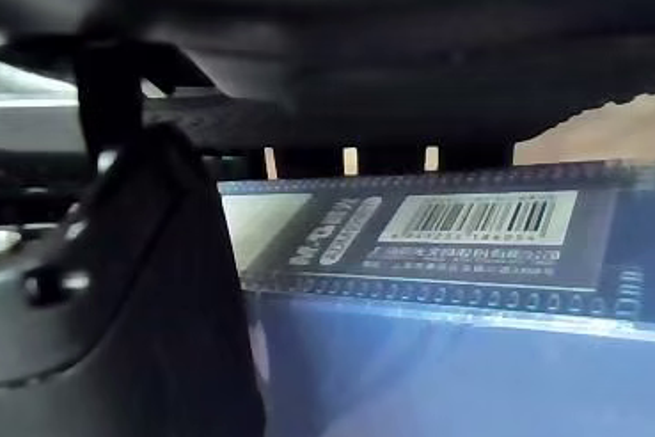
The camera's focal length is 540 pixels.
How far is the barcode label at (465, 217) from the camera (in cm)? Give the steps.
True size ~ 2.6 cm
Edges: (393, 217), (570, 217)
Apparent size = 570 - 393 = 177 px
Distance = focal length * true size / apparent size = 540 * 2.6 / 177 = 7.9 cm
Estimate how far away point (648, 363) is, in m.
0.061
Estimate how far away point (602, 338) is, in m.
0.061
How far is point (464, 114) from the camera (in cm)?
7.6
